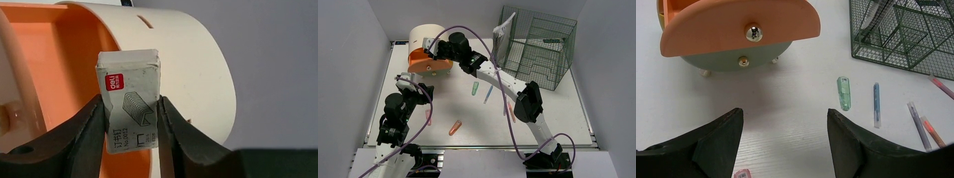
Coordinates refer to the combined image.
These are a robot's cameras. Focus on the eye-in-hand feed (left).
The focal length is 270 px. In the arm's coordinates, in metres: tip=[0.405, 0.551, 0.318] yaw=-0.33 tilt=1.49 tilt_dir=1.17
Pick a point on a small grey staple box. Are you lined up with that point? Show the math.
Small grey staple box: pixel (127, 75)
Going straight down, the gripper lands at: (131, 102)
Gap right in the image ≈ -0.019 m
Gap up in the image ≈ 0.000 m
Image right, in the arm's axes = (cos(yaw), sin(yaw)) = (cos(-0.33), sin(-0.33)) = (0.946, -0.324)
Image up, in the arm's axes = (-sin(yaw), cos(yaw)) = (0.324, 0.946)
Move = gap right × image right + gap up × image up = -0.019 × (0.946, -0.324) + 0.000 × (0.324, 0.946) = (-0.018, 0.006) m
New position = tip + move = (0.405, 0.551) + (-0.018, 0.006) = (0.387, 0.557) m
Length of the move = √((-0.018)² + 0.006²) = 0.019 m
Lined up (within 0.02 m)? 0.019 < 0.02, so yes
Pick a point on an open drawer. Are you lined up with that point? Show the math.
Open drawer: pixel (61, 61)
Going straight down, the gripper lands at: (131, 102)
Gap right in the image ≈ -0.007 m
Gap up in the image ≈ 0.082 m
Image right, in the arm's axes = (cos(yaw), sin(yaw)) = (cos(-0.33), sin(-0.33)) = (0.946, -0.324)
Image up, in the arm's axes = (-sin(yaw), cos(yaw)) = (0.324, 0.946)
Move = gap right × image right + gap up × image up = -0.007 × (0.946, -0.324) + 0.082 × (0.324, 0.946) = (0.020, 0.080) m
New position = tip + move = (0.405, 0.551) + (0.020, 0.080) = (0.425, 0.631) m
Length of the move = √(0.020² + 0.080²) = 0.082 m
Lined up (within 0.02 m)? 0.082 ≥ 0.02, so no
